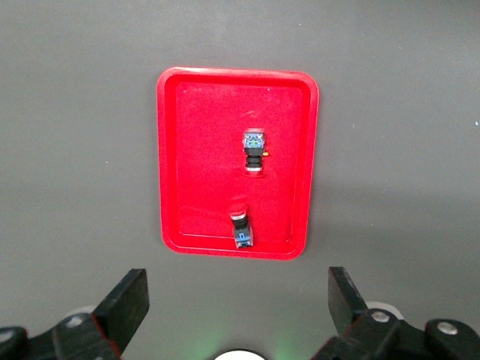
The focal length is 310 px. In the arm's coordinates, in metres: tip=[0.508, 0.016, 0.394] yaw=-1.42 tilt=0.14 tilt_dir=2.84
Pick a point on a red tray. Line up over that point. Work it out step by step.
Red tray: at (207, 107)
Going straight down, the gripper lands at: (266, 157)
Gap right in the picture ≈ -0.102 m
Gap up in the picture ≈ 0.090 m
Picture right, in the arm's axes = (cos(yaw), sin(yaw)) = (cos(-1.42), sin(-1.42)) = (0.150, -0.989)
Picture up, in the arm's axes = (-sin(yaw), cos(yaw)) = (0.989, 0.150)
Move = gap right × picture right + gap up × picture up = -0.102 × (0.150, -0.989) + 0.090 × (0.989, 0.150) = (0.074, 0.114) m
Target = tip + move = (0.508, 0.016) + (0.074, 0.114) = (0.582, 0.130) m
Distance to move = √(0.074² + 0.114²) = 0.136 m
Lined up already (within 0.02 m)? 0.136 ≥ 0.02, so no
